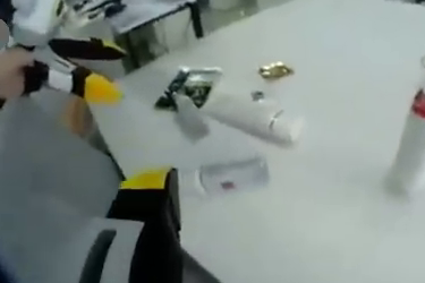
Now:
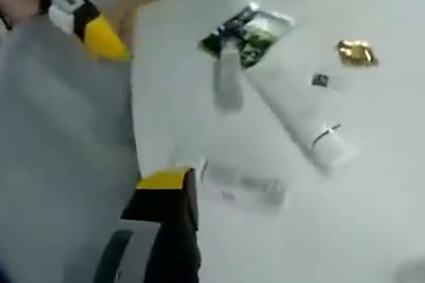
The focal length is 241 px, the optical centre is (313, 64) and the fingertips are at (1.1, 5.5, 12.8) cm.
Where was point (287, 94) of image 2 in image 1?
[238, 110]
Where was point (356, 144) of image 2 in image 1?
[302, 119]
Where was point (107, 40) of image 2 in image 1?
[104, 88]
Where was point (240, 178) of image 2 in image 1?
[230, 164]
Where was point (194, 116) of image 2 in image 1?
[174, 151]
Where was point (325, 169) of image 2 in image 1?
[287, 142]
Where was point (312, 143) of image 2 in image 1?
[269, 128]
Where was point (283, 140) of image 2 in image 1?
[248, 139]
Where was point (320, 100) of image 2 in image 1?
[262, 106]
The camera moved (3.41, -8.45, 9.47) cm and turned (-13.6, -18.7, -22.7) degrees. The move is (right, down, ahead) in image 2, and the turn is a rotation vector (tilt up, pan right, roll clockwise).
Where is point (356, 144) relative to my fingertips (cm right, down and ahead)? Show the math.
Same point in image 1: (302, 119)
Lens distortion: small
With the camera's turn undone = (302, 119) rotated by (13.6, 18.7, 22.7) degrees = (370, 70)
Parallax in y = 70 - 144 = -74 px
Pixels from centre = 70 - 64 = 6 px
Depth = (focal length * move down - pixels from centre * move ahead) / parallax = (241 * (-8.45) - 6 * 9.47) / (-74) = (-2036.45 - 56.82) / (-74) = -2093.27 / (-74) = 28.3 cm
Right of the camera ≈ 5.4 cm
Down from the camera ≈ 9.9 cm
From the fingertips = (right, down, depth) - fingertips = (5.4, 9.9, 28.3) - (1.1, 5.5, 12.8) = (4.3, 4.4, 15.5) cm
Between the fingers? no
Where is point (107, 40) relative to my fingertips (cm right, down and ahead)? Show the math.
Same point in image 1: (104, 88)
Lens distortion: noticeable, but triangulation still works here
With the camera's turn undone = (104, 88) rotated by (13.6, 18.7, 22.7) degrees = (224, -24)
Parallax in x = 224 - 107 = 117 px
Pixels from centre = 224 - 313 = -89 px
Depth = (focal length * move right - pixels from centre * move ahead) / parallax = (241 * 3.41 - (-89) * 9.47) / 117 = (821.81 - (-842.83)) / 117 = 1664.64 / 117 = 14.2 cm
Right of the camera ≈ -16.8 cm
Down from the camera ≈ -2.0 cm
From the fingertips = (right, down, depth) - fingertips = (-16.8, -2.0, 14.2) - (1.1, 5.5, 12.8) = (-17.9, -7.5, 1.4) cm
Between the fingers? no
